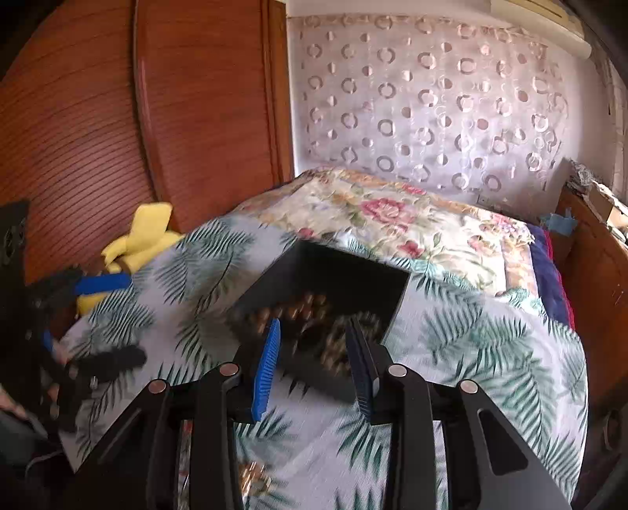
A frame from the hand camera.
Question: The spot at column 366, row 78 or the spot at column 249, row 380, which one's closer?
Answer: spot at column 249, row 380

Question: The spot at column 276, row 423 or the spot at column 227, row 170, which one's closer?
Answer: spot at column 276, row 423

Question: The spot at column 407, row 330 or the spot at column 274, row 434, which one's closer?
Answer: spot at column 274, row 434

